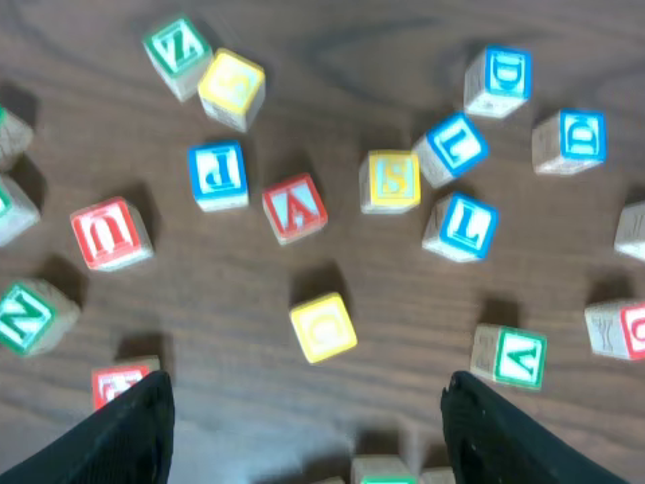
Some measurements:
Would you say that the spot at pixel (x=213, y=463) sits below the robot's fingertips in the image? Yes.
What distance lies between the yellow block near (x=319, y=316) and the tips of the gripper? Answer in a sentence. The gap between the jaw tips and the yellow block near (x=319, y=316) is about 14.7 cm.
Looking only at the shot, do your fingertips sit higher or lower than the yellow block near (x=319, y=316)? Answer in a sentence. In the shot, the fingertips appear lower than the yellow block near (x=319, y=316).
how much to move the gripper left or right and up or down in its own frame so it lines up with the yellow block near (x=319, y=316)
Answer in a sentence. The alignment correction needed for the yellow block near (x=319, y=316) in the gripper's frame is 0.8 cm right and 7.1 cm down.
